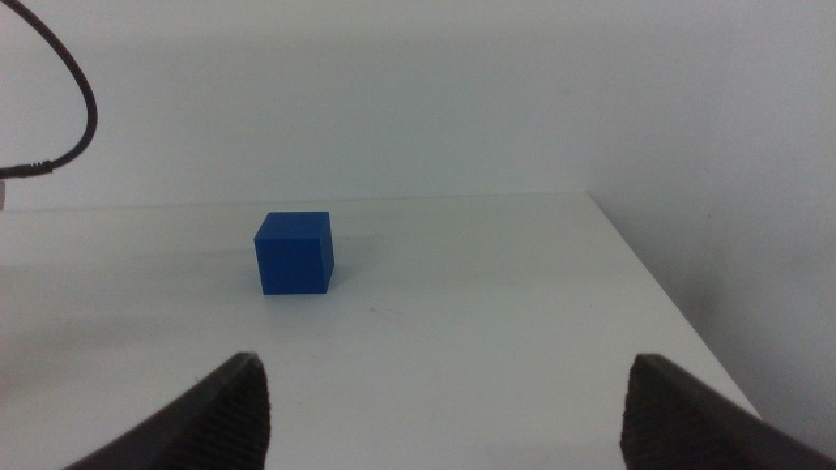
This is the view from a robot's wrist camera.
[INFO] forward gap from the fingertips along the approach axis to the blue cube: 13 inches
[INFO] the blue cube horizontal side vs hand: Left
